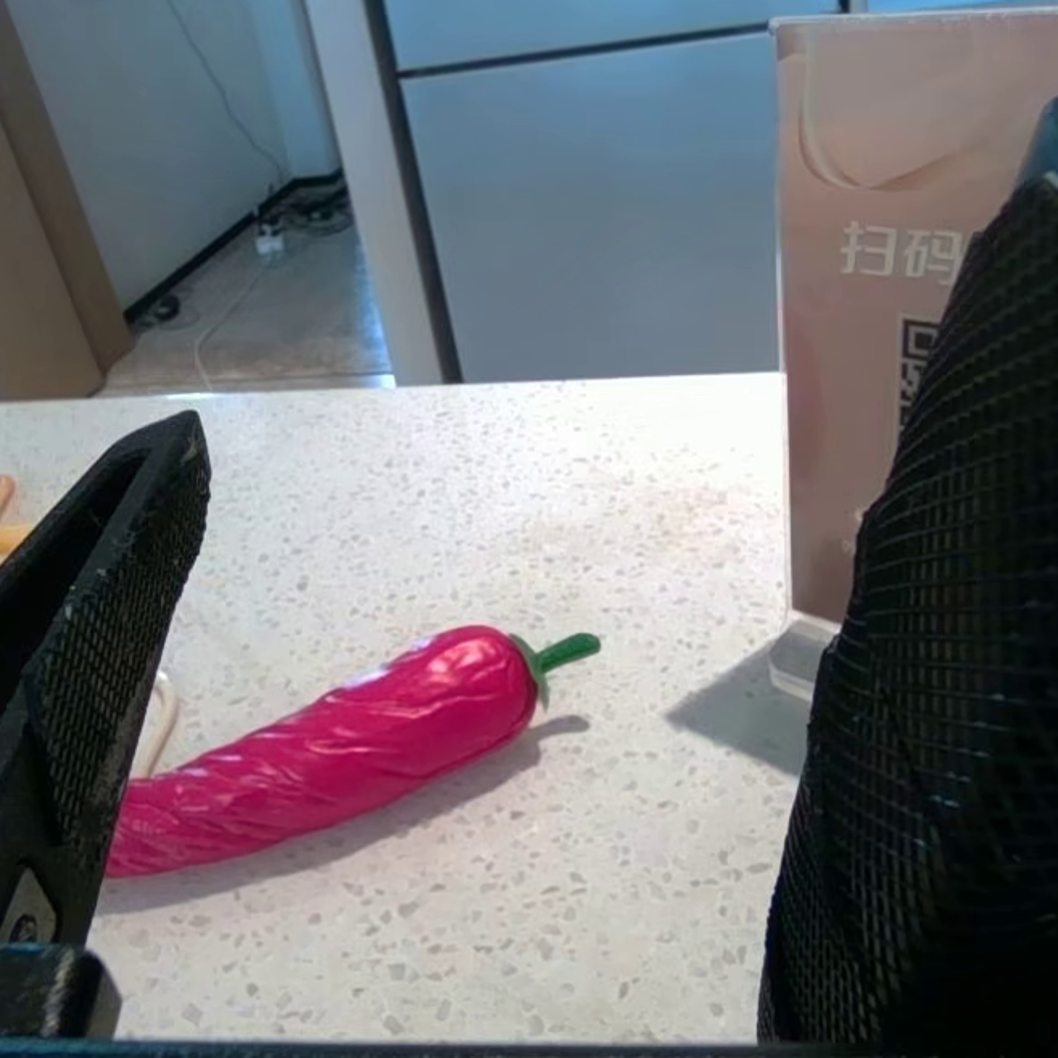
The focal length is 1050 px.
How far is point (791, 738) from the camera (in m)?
0.262
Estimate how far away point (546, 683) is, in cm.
29.4
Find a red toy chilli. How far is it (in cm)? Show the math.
Location: (419, 719)
Edges: (324, 696), (377, 807)
Apparent span = √((377 - 324)² + (807 - 696)²) = 123 px
Physical span ≈ 2.9 cm
Distance from the camera = focal length × physical span / apparent span = 1050 × 2.9 / 123 = 24.8 cm
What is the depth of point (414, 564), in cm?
35.4
